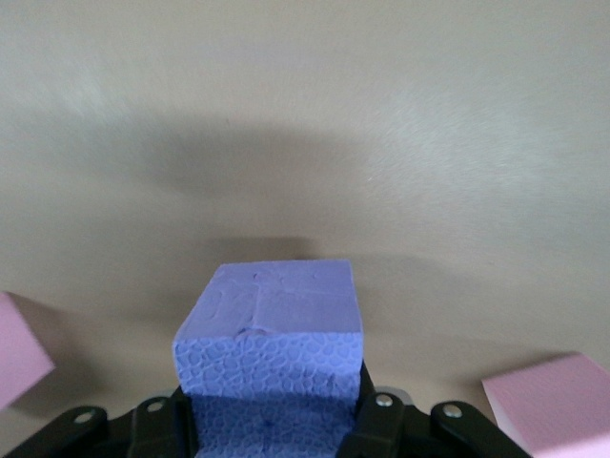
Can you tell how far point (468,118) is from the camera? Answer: 18.9 cm
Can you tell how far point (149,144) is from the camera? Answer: 20.3 cm
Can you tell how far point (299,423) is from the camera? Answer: 11.9 cm
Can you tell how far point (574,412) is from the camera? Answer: 17.9 cm
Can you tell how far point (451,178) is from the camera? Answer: 19.6 cm
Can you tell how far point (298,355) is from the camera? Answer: 11.2 cm
